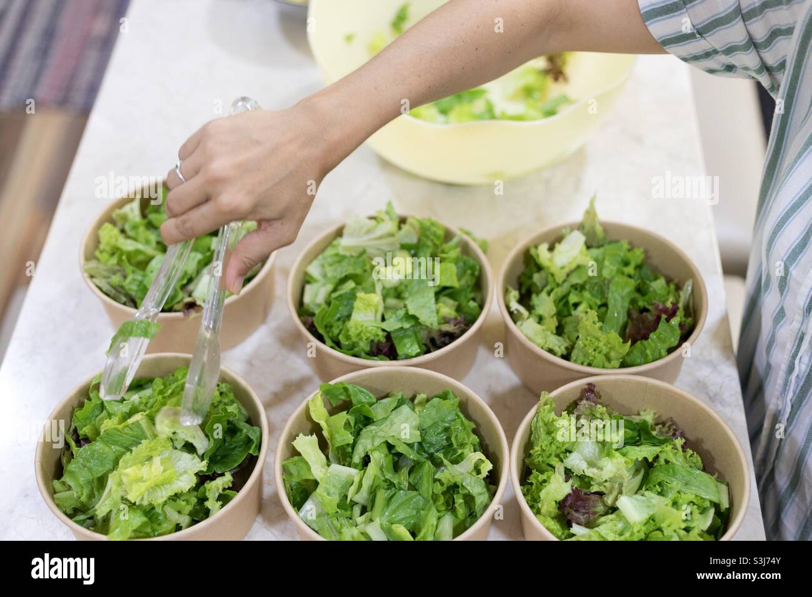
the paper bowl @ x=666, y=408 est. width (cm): 14.6
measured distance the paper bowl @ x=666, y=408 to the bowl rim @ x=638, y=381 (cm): 2.6
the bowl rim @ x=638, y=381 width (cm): 14.7
